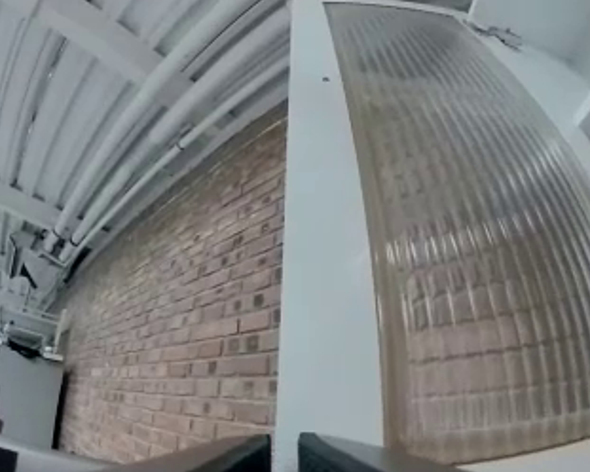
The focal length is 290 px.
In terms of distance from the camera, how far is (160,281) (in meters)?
1.20

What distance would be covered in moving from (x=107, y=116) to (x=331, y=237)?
2.09 metres

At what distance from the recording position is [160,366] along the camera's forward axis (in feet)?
2.99

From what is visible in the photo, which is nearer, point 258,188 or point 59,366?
point 258,188

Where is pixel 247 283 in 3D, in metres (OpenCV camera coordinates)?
(-0.139, 0.137, 0.820)

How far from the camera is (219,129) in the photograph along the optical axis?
1.40m

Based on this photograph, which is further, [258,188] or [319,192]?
[258,188]

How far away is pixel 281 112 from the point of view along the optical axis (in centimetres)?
120.7

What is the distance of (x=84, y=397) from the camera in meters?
1.29

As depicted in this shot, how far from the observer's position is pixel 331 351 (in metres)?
0.12

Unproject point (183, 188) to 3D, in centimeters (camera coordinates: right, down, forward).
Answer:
(-60.7, -27.2, 151.9)

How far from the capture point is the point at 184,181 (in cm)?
156.0

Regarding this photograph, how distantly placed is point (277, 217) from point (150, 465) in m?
0.82

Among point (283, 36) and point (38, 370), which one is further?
point (38, 370)

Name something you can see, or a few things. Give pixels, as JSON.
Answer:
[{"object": "ribbed glass", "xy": [494, 247]}]

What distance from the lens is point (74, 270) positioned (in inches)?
109.11

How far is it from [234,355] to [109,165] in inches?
68.95

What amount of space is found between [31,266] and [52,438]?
6.393ft
